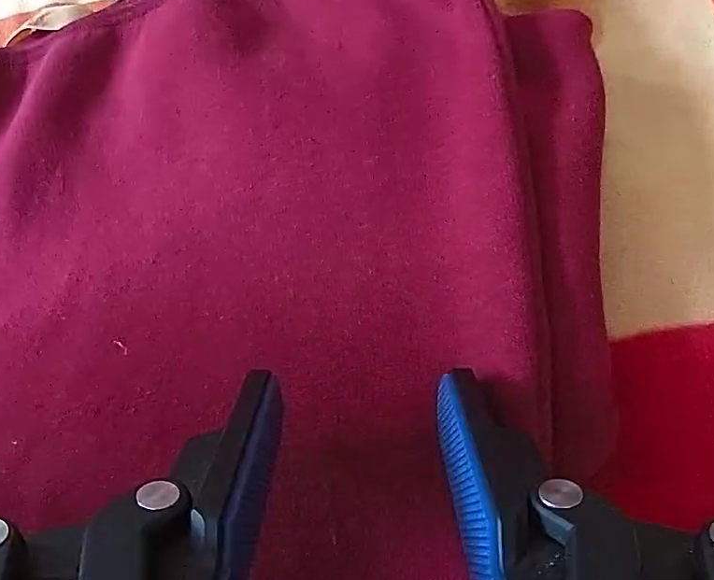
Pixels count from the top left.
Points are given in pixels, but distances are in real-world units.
Judging from the image, how far is point (473,356) from point (692,359)? Tell me briefly. -> Roughly 77 mm in a straight line.
Judging from the image, how far is point (192,317) from point (125,548)? Tell me briefly. -> Roughly 86 mm in a straight line.
Judging from the image, how far is point (424,229) from point (392,575)? Tell me briefly. -> Roughly 83 mm in a straight line.
Report the depth value at point (192,317). Tell me briefly. -> Its depth is about 147 mm.
Estimate the camera's range to point (692,359). Tell me briefly. -> Somewhere near 150 mm.
Would you say point (392,575) or point (125,548) is farther from the camera? Tell me briefly. -> I think point (392,575).
Which object has the greater depth, point (174,172) or point (424,229)? Tell me briefly. -> Probably point (174,172).
